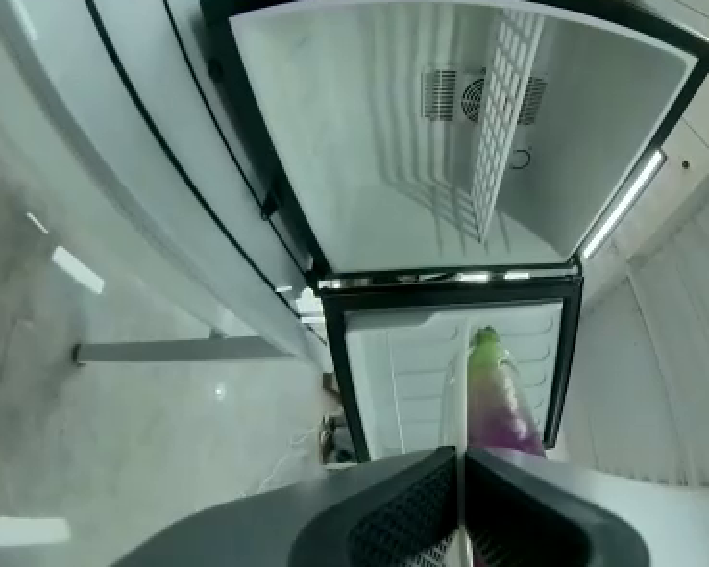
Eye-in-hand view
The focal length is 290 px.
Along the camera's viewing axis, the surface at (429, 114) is 45cm out.
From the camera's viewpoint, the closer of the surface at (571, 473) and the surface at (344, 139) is the surface at (571, 473).
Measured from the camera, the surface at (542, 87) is 35cm away.
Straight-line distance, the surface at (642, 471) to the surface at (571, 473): 319cm.
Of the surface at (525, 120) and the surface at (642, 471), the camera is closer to the surface at (525, 120).
